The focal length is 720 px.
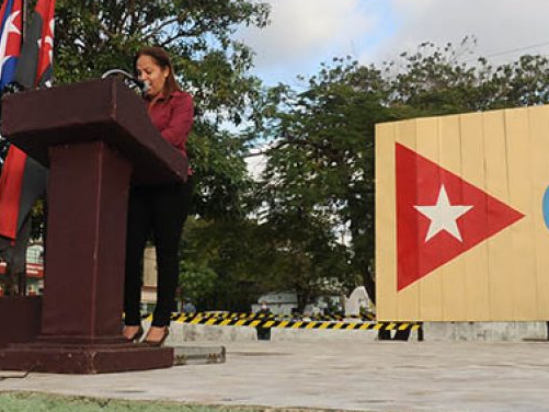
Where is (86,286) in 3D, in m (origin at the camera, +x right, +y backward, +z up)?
(-0.59, -2.26, -0.25)

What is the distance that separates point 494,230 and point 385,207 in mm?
1415

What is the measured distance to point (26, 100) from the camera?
2.32 m

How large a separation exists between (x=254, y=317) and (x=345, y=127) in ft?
17.4

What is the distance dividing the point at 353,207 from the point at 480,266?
781 cm

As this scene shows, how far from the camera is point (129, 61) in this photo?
37.8 feet

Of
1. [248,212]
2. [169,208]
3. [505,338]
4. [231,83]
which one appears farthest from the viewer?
[248,212]

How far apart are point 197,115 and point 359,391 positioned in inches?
427

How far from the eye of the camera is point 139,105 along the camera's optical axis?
7.74ft

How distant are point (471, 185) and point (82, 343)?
7.20 metres

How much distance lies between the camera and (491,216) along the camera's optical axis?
8612mm

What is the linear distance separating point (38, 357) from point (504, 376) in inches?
60.7

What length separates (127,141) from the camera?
2355mm

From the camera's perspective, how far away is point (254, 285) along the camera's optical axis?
37275mm

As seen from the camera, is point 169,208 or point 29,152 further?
point 169,208

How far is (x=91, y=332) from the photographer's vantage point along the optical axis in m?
2.27

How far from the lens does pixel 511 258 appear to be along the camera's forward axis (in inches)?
332

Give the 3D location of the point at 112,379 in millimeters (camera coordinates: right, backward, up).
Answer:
(-457, -2026, -489)

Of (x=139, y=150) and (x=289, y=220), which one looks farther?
(x=289, y=220)

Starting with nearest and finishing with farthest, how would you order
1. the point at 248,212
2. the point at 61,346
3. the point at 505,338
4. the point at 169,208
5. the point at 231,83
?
the point at 61,346 < the point at 169,208 < the point at 505,338 < the point at 231,83 < the point at 248,212

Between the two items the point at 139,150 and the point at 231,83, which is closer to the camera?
the point at 139,150

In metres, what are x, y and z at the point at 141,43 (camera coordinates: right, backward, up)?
(-2.16, -11.61, 2.65)

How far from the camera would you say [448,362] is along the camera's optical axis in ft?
11.9
